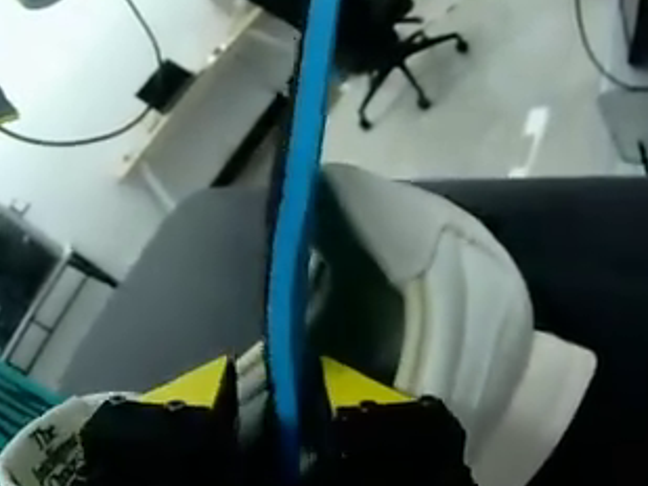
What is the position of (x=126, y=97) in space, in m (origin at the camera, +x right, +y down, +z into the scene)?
(-1.255, -0.919, 2.521)

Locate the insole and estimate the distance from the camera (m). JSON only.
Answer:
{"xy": [309, 143], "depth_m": 0.101}

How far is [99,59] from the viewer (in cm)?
239.8

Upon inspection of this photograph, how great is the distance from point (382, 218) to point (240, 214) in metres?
0.405

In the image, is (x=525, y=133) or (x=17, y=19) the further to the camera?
(x=17, y=19)

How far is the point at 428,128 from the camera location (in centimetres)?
174.8

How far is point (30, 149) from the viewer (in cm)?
225.0

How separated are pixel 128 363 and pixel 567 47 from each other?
5.515ft

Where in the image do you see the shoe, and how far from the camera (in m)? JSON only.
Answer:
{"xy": [445, 288], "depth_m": 0.117}

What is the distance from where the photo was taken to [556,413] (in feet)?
0.444

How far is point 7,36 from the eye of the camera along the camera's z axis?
6.740 feet

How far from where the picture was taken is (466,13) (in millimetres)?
2074

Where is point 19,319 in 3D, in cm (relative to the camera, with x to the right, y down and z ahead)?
(-172.9, 49.6, 210.2)

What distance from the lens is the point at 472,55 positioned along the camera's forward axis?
1.808 m

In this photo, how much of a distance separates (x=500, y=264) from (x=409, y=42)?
2153 millimetres

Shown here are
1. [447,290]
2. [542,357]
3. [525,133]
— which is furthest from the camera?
[525,133]

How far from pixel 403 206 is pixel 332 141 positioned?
2298 mm

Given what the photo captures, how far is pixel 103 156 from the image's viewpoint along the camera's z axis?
2506 millimetres

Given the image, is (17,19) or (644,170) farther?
(17,19)
